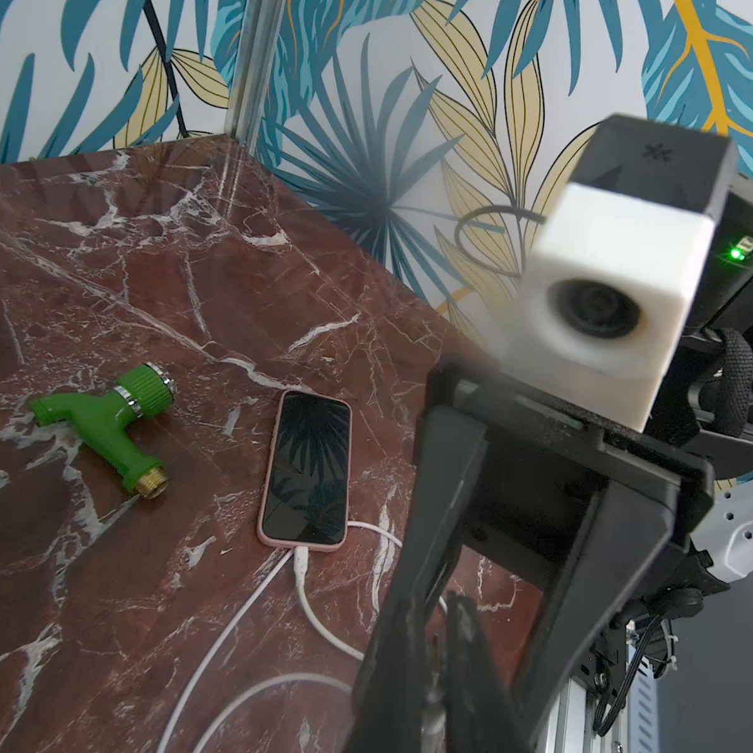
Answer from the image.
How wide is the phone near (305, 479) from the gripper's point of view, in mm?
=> My estimate is 75mm.
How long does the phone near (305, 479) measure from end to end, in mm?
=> close to 150mm
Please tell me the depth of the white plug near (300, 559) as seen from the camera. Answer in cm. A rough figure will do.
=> It's roughly 34cm from the lens.
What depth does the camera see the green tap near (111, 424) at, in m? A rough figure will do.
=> 0.32m, roughly.
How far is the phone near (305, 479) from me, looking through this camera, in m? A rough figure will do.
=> Estimated at 0.39m.
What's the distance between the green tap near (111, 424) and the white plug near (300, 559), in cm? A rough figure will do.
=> Around 17cm, point to point.
